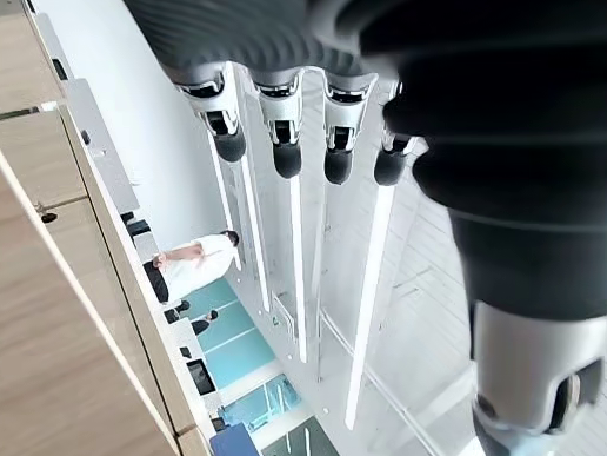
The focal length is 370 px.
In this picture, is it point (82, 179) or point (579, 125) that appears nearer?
point (579, 125)

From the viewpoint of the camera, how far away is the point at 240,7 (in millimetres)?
71

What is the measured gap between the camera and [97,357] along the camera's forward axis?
8.67 inches

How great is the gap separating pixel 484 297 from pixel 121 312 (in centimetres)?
39.3

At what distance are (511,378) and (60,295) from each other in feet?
0.717

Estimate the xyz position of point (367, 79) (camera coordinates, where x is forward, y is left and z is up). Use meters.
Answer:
(0.137, -0.023, 0.053)

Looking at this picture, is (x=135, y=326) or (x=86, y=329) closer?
(x=86, y=329)

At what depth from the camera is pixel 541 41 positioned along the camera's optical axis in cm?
4.7

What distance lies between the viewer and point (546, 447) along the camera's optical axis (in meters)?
0.072

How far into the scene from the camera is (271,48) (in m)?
0.081

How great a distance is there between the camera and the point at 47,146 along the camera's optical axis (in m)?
0.654

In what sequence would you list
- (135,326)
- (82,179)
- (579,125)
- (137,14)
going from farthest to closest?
(82,179) > (135,326) > (137,14) > (579,125)

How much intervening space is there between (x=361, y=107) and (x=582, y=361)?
129 millimetres

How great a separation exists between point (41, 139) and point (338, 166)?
69.4 cm

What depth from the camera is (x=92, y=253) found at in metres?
0.448

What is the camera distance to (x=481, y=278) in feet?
0.212

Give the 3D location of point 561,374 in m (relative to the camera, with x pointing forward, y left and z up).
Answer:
(0.063, -0.047, -0.026)

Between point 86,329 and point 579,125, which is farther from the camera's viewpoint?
point 86,329

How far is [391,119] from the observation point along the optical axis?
0.225 feet

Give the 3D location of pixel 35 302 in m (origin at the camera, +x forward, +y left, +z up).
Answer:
(0.196, 0.143, -0.040)

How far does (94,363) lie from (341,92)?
0.209m

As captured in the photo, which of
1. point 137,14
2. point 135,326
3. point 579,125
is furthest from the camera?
point 135,326

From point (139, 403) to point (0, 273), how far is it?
0.389 ft
